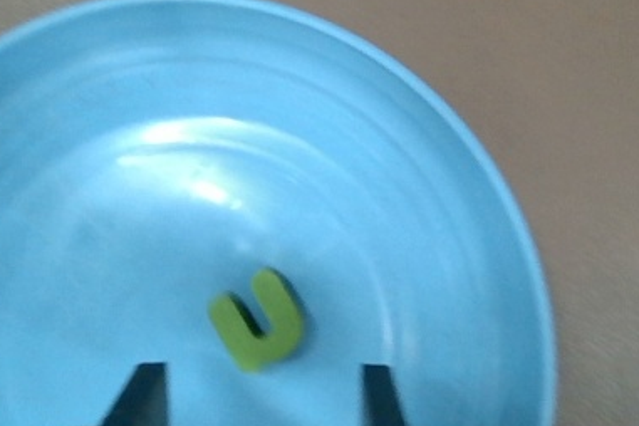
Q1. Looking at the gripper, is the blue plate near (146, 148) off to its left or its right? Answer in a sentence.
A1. To reach the blue plate near (146, 148), the hand has to go left.

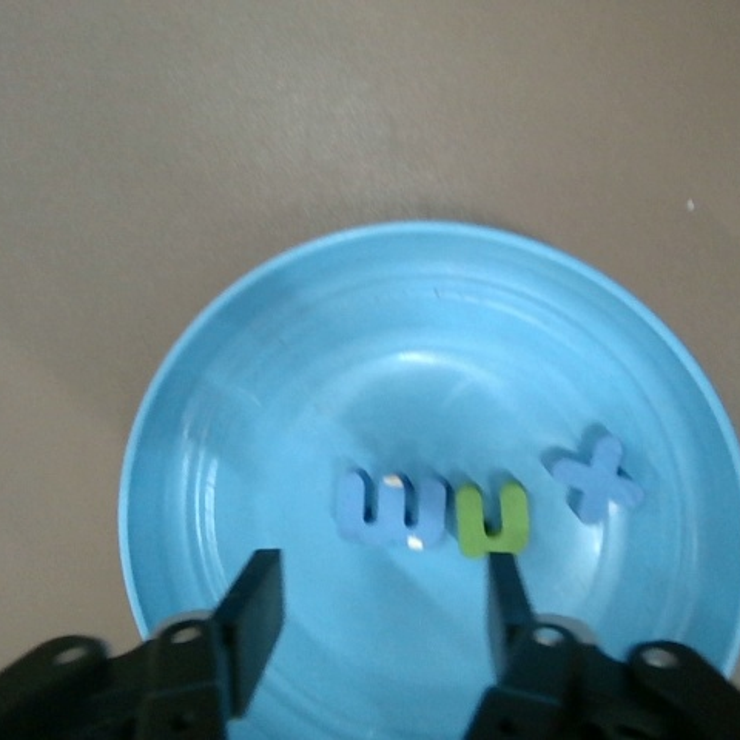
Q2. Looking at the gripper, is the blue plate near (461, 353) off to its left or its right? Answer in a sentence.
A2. To reach the blue plate near (461, 353), the hand has to go right.

